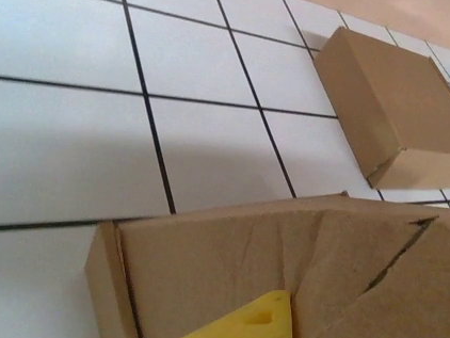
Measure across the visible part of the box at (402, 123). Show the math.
Physical span ≈ 19.4 cm
Edge pixels: (341, 28), (443, 188)
Span in the image = sqrt((443 - 341)^2 + (188 - 28)^2) = 190 px
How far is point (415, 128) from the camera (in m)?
0.381
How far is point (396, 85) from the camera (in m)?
0.412
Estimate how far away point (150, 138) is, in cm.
28.4
